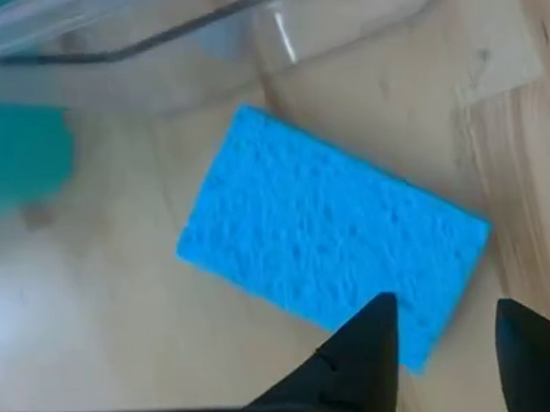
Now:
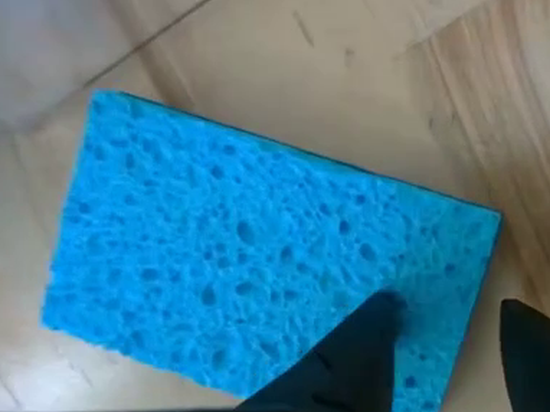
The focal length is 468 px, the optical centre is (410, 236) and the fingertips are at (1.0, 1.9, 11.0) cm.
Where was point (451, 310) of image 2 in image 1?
[453, 281]
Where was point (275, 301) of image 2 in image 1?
[341, 260]
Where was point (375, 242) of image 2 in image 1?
[412, 231]
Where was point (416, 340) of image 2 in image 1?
[429, 297]
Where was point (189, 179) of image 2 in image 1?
[295, 173]
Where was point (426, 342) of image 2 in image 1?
[435, 299]
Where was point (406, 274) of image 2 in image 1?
[429, 254]
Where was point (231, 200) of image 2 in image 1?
[321, 192]
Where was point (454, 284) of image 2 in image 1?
[458, 265]
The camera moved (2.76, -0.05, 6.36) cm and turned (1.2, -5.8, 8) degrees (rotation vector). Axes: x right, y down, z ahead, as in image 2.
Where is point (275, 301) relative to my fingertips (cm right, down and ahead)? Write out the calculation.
Match in image 1: (341, 260)
Lens distortion: small
Corrected for the turn = (341, 260) rotated by (-1.2, 5.8, -8) degrees = (393, 276)
Disparity in x = 393 - 275 = 118 px
Pixels from centre = 393 - 410 = -17 px
Depth = (focal length * move right - pixels from centre * move ahead) / disparity = (468 * 2.76 - (-17) * 6.36) / 118 = (1291.68 - (-108.12)) / 118 = 1399.8 / 118 = 11.9 cm
Right of the camera = (x - centre x) * depth / focal length = (275 - 410) * 11.9 / 468 = -3.4 cm
Down from the camera = (y - centre y) * depth / focal length = (301 - 236) * 11.9 / 468 = 1.7 cm
Offset = (right, down, depth) - fingertips = (-3.4, 1.7, 11.9) - (1.0, 1.9, 11.0) = (-4.4, -0.2, 0.9) cm
If I closed now, would that point be between the fingertips? maybe
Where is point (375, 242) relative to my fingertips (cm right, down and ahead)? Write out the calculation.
Match in image 1: (412, 231)
Lens distortion: small
Corrected for the turn = (412, 231) rotated by (-1.2, 5.8, -8) degrees = (459, 237)
Disparity in x = 459 - 375 = 84 px
Pixels from centre = 459 - 410 = 49 px
Depth = (focal length * move right - pixels from centre * move ahead) / disparity = (468 * 2.76 - 49 * 6.36) / 84 = (1291.68 - 311.64) / 84 = 980.04 / 84 = 11.7 cm
Right of the camera = (x - centre x) * depth / focal length = (375 - 410) * 11.7 / 468 = -0.9 cm
Down from the camera = (y - centre y) * depth / focal length = (242 - 236) * 11.7 / 468 = 0.1 cm
Offset = (right, down, depth) - fingertips = (-0.9, 0.1, 11.7) - (1.0, 1.9, 11.0) = (-1.9, -1.8, 0.7) cm
If I closed now, would that point be between the fingertips? maybe
